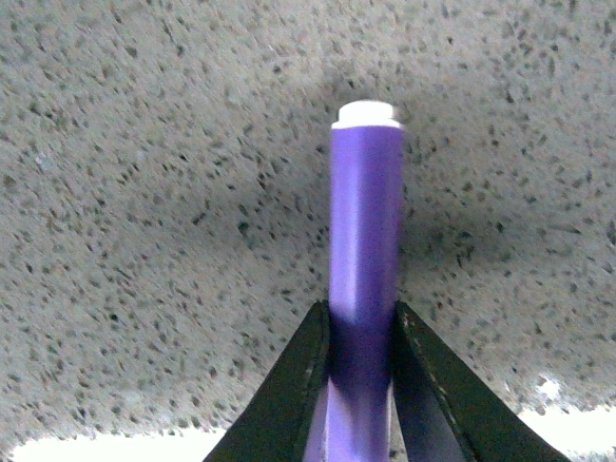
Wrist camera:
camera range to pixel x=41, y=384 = 10.9cm
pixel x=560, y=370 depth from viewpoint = 10.3cm
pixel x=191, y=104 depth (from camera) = 10.1cm
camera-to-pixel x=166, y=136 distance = 10.2cm
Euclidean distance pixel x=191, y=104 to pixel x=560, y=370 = 11.2cm
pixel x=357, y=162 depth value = 8.8cm
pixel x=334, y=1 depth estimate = 9.7cm
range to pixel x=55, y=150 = 10.4cm
